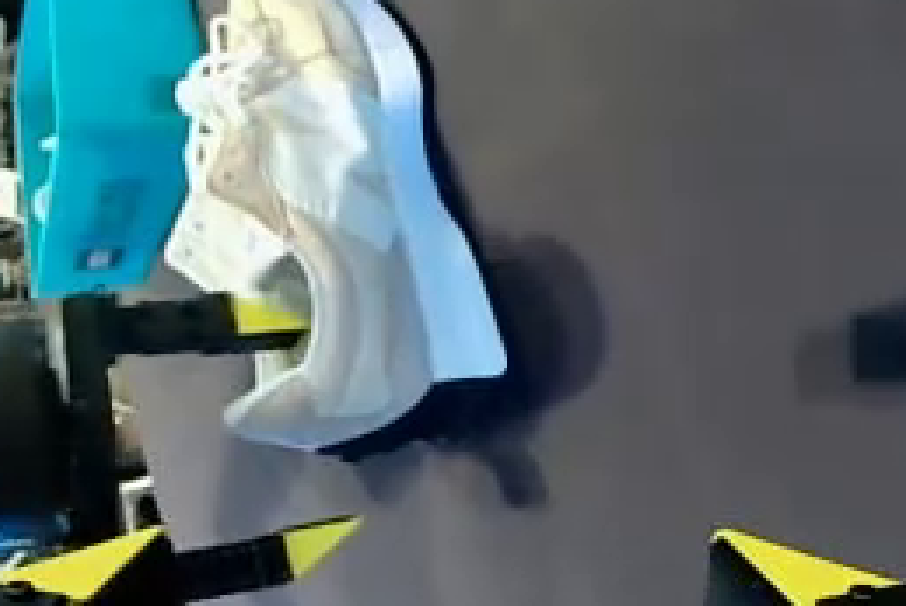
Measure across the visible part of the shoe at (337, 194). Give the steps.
Physical span ≈ 14.3 cm
Edge pixels: (165, 246), (433, 166)
Span in the image = √((433 - 165)² + (246 - 166)²) = 280 px
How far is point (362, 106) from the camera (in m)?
0.343
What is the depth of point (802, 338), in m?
0.222
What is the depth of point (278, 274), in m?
0.320
